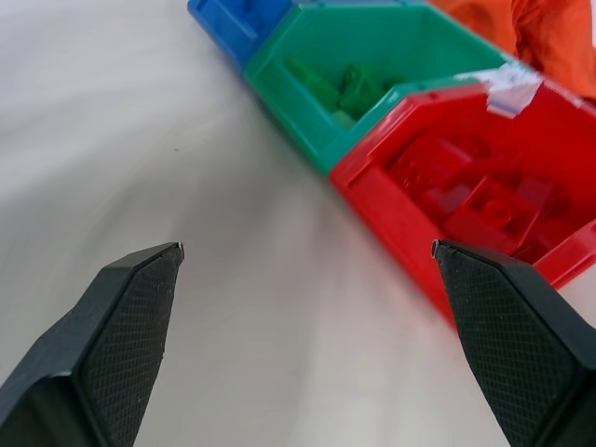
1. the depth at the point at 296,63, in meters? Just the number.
0.282
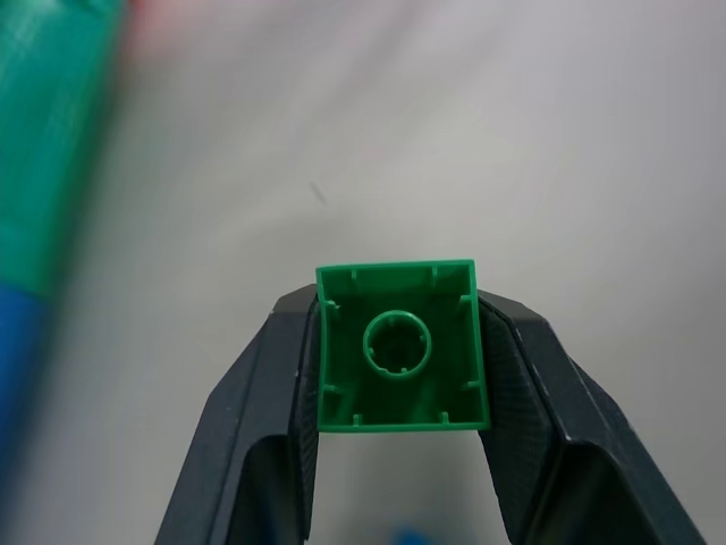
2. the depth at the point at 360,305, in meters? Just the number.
0.089
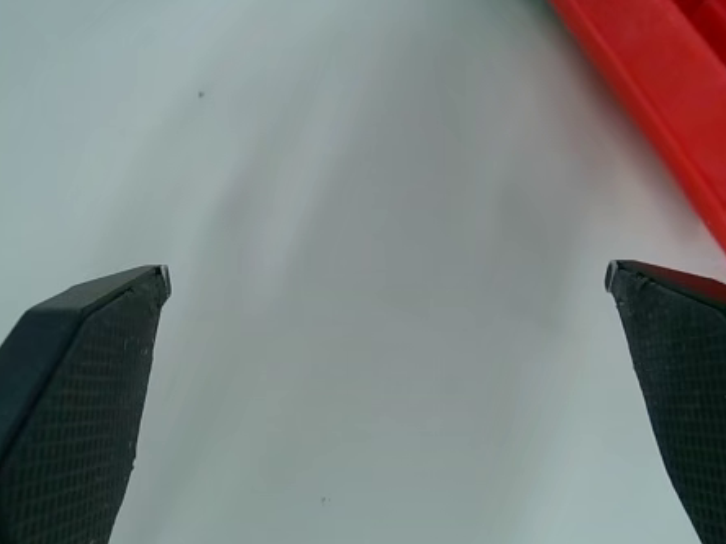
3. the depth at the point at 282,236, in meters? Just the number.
0.195
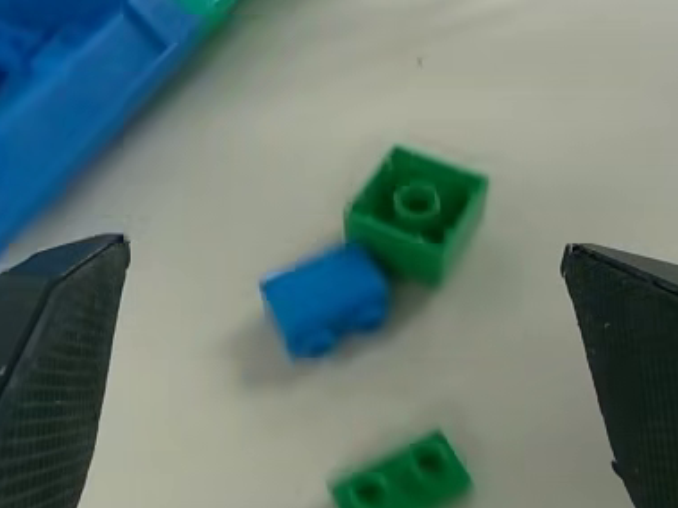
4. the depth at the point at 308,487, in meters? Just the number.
0.170
